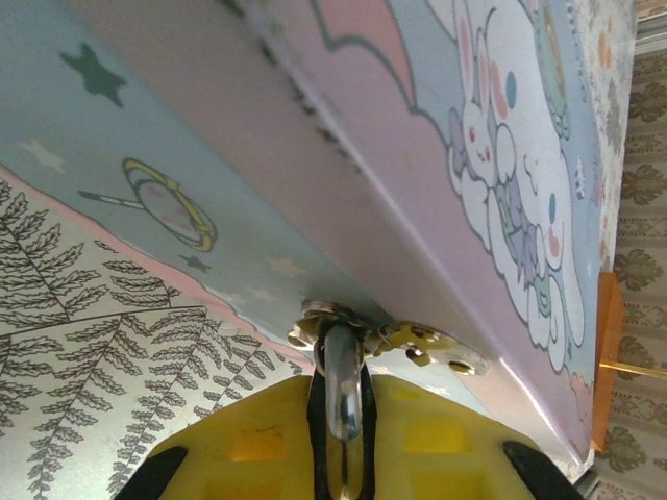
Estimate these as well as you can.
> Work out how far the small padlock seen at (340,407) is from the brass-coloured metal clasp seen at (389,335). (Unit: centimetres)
1.9
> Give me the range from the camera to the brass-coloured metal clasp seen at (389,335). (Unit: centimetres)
8.3
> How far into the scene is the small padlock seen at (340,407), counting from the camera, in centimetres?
6.9
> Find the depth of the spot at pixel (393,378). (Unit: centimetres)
9.0
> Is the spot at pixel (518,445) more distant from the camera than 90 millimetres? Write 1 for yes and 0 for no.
0
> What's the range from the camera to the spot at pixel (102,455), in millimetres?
104
